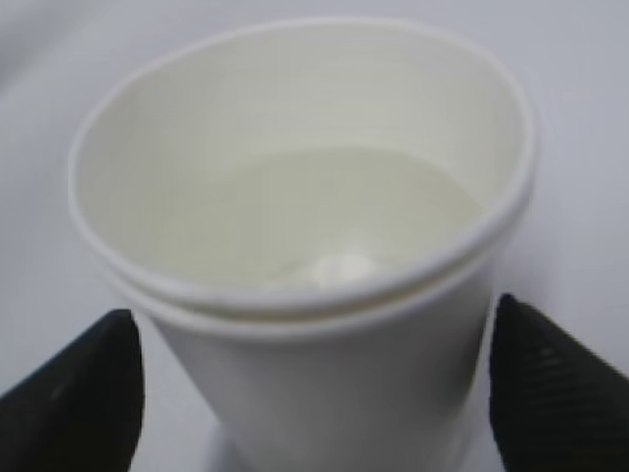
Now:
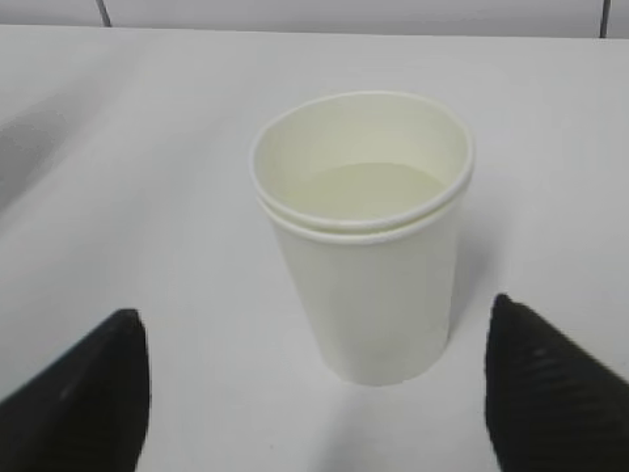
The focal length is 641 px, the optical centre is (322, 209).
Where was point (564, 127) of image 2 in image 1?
[624, 95]
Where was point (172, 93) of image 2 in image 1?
[92, 49]
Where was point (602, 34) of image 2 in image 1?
out of view
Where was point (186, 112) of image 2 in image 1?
[107, 73]
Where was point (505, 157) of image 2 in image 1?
[542, 138]
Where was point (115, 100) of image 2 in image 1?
[19, 58]
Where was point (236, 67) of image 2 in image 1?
[180, 16]
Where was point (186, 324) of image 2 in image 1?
hidden
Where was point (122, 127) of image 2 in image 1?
[20, 93]
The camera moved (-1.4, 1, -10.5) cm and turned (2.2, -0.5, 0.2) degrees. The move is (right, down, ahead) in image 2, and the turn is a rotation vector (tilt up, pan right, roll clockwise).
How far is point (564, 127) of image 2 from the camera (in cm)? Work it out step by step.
In image 1: (624, 95)
Lens distortion: small
Corrected for the turn = (624, 95) rotated by (-2.2, 0.5, -0.2) degrees = (629, 119)
Parallax in x = 629 − 564 = 65 px
Pixels from centre = 629 − 322 = 307 px
Depth = (focal length × move right − pixels from centre × move ahead) / parallax = (641 × (-1.4) − 307 × (-10.5)) / 65 = (-897.4 − (-3223.5)) / 65 = 2326.1 / 65 = 35.8 cm
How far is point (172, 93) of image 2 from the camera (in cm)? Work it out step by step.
In image 1: (92, 49)
Lens distortion: small
Corrected for the turn = (92, 49) rotated by (-2.2, 0.5, -0.2) degrees = (100, 76)
Parallax in x = 100 − 172 = -72 px
Pixels from centre = 100 − 322 = -222 px
Depth = (focal length × move right − pixels from centre × move ahead) / parallax = (641 × (-1.4) − (-222) × (-10.5)) / (-72) = (-897.4 − 2331) / (-72) = -3228.4 / (-72) = 44.8 cm
